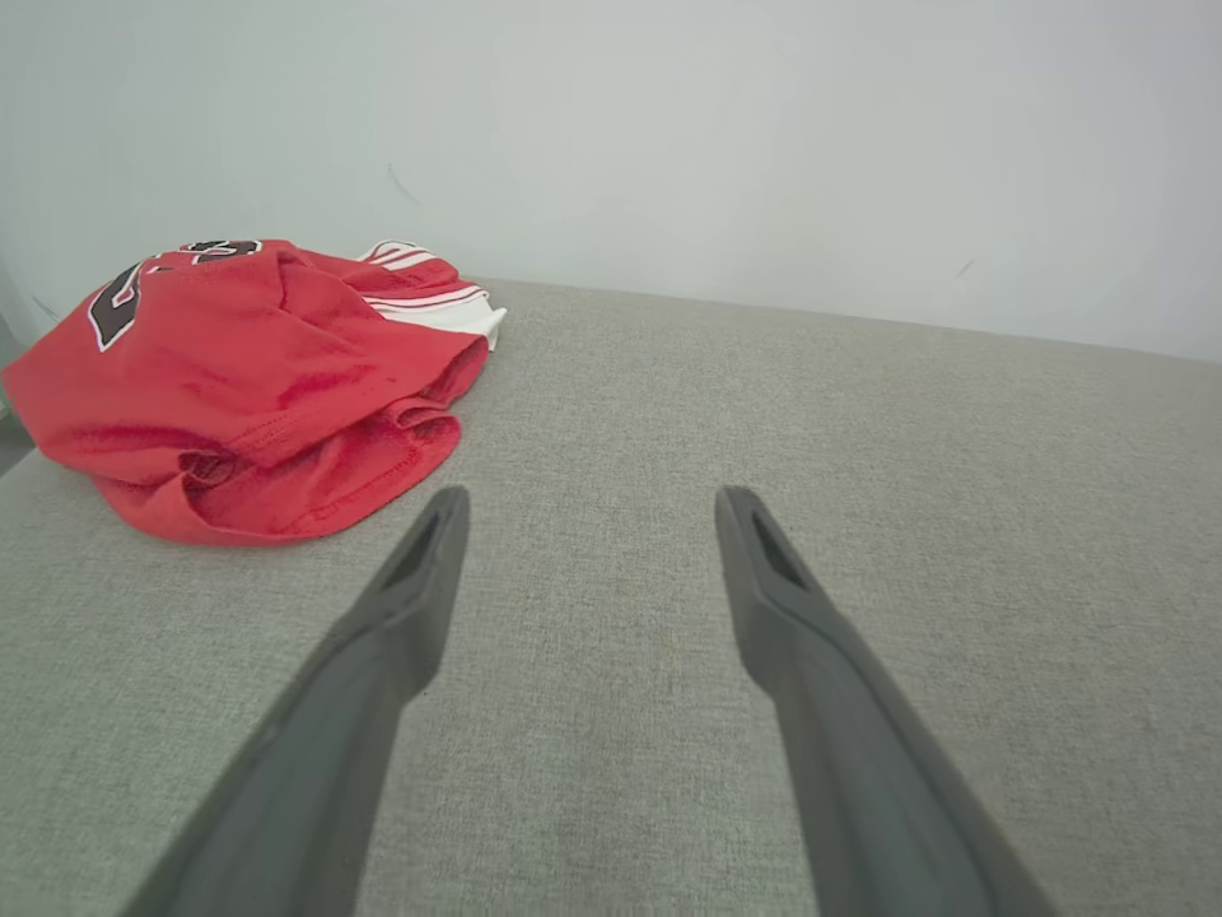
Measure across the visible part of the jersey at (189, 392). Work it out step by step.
Actual span ≈ 20.5 cm
Edges: (5, 392), (465, 392)
Span in pixels = 465 - 5 = 460 px
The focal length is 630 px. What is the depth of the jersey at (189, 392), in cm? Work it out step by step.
Depth = focal length × actual span / span in pixels = 630 × 20.5 / 460 = 28.1 cm
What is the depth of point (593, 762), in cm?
19.3
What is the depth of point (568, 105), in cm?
53.3
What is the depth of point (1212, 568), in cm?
26.1
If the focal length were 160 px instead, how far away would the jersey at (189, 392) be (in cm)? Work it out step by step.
Depth = focal length × actual span / span in pixels = 160 × 20.5 / 460 = 7.1 cm
